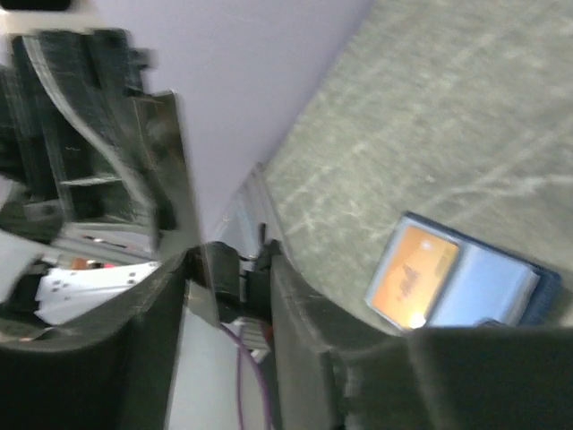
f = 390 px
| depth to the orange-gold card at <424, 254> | 34.6 centimeters |
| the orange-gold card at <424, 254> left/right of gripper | right |
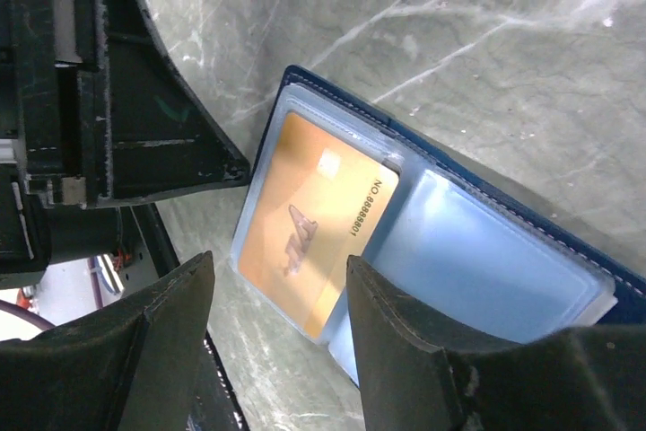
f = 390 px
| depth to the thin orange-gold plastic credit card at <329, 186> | 15.1 centimeters |
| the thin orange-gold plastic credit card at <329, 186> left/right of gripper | right |
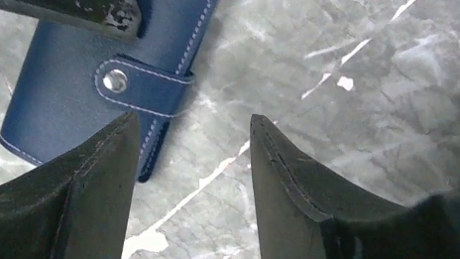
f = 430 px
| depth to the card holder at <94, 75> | 19.5 centimeters |
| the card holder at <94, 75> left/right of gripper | left |
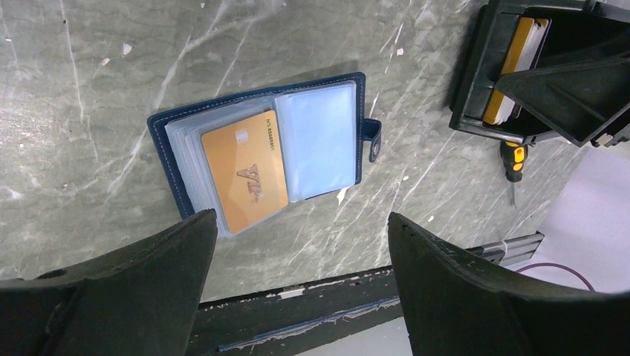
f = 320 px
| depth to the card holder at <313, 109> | 24.1 centimeters |
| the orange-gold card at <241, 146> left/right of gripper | left |
